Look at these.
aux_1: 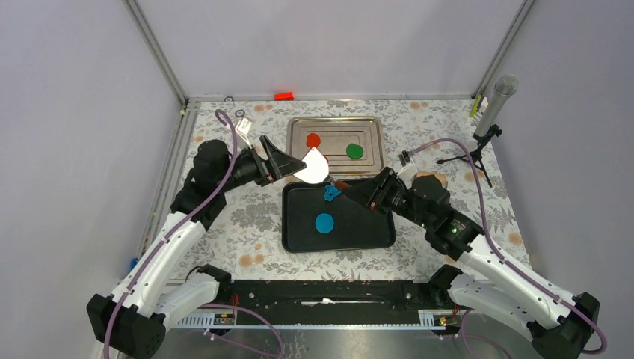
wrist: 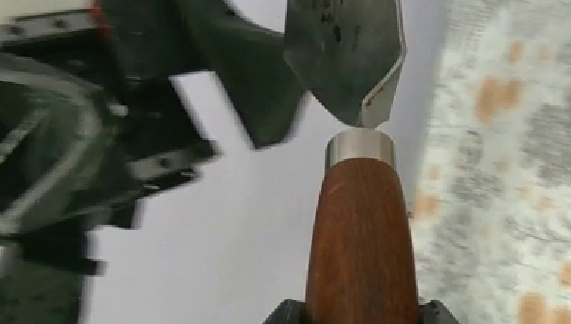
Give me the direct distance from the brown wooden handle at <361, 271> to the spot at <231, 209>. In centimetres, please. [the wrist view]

67.5 centimetres

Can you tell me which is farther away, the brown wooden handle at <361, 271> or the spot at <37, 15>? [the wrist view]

the spot at <37, 15>

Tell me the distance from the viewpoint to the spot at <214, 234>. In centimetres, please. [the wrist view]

79.7 centimetres

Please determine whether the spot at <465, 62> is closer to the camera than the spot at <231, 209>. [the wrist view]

yes

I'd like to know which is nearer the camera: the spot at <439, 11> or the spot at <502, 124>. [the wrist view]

the spot at <502, 124>

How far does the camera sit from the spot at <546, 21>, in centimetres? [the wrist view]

53.5 centimetres

